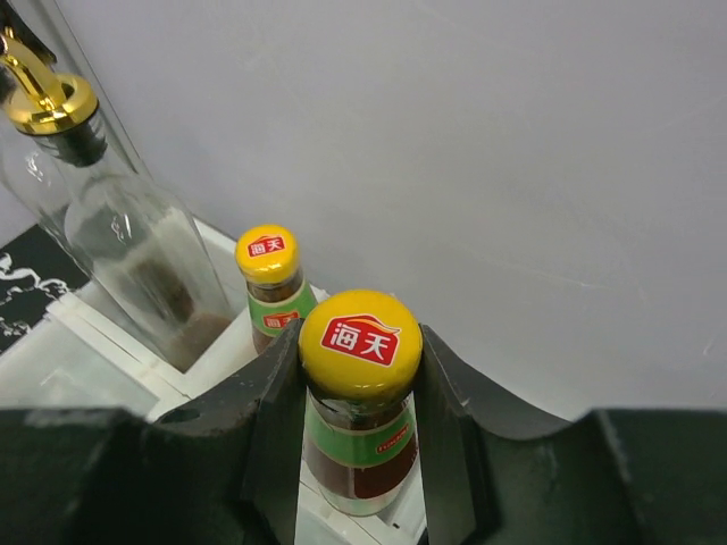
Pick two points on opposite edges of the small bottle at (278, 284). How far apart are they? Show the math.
True span ≈ 3.4 cm
Endpoints: (247, 291), (306, 279)
Span in the image = √((306 − 247)² + (291 − 279)²) = 60 px
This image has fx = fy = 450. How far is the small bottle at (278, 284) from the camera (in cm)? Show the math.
Depth = focal length × true span ÷ span in the image = 450 × 3.4 ÷ 60 = 25.5 cm
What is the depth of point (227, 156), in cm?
41.1
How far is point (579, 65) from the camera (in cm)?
19.0
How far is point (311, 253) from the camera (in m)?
0.450
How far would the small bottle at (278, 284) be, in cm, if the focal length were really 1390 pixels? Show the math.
Depth = focal length × true span ÷ span in the image = 1390 × 3.4 ÷ 60 = 78.8 cm
